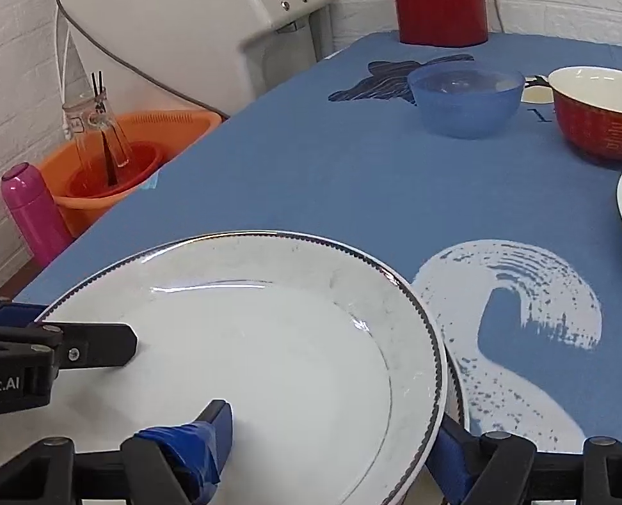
Query: For this image, determine the depth of the spot at pixel (338,296).
Result: 17.0 centimeters
Query: Which lies at the greater depth: the spot at pixel (424,70) or the spot at pixel (268,386)?
Result: the spot at pixel (424,70)
Query: Which is at less depth: the spot at pixel (508,30) or the spot at pixel (387,186)?
Result: the spot at pixel (387,186)
Query: How far off is the spot at pixel (93,352) from whoever took this picture?
Result: 15.2 centimeters
Query: Give me the depth of the spot at pixel (153,155).
Result: 80.5 centimeters
Query: Work out how far the spot at pixel (424,70) is from the spot at pixel (93,352).
Result: 36.9 centimeters
Query: Any idea how far the spot at pixel (508,30) is from the spot at pixel (268,386)?
Result: 73.4 centimeters
Query: Could you tell me how far apart the spot at pixel (338,296) and the spot at pixel (387,186) really are?
Result: 18.0 centimeters
